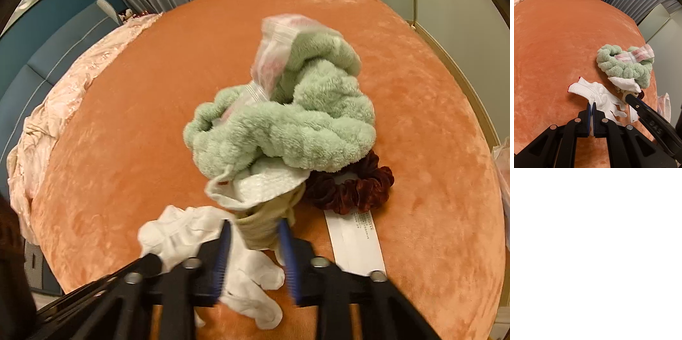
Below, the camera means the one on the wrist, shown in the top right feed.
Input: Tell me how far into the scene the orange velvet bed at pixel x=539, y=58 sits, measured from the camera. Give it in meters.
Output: approx. 0.15 m
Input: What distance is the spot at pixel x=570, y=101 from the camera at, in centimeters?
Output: approx. 15 cm
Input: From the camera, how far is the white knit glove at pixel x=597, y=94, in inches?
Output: approx. 6 in
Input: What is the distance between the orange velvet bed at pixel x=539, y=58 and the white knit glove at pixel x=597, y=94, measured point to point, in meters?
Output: approx. 0.16 m
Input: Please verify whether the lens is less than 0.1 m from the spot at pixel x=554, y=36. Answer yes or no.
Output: no
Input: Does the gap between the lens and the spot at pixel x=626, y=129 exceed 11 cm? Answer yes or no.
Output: no
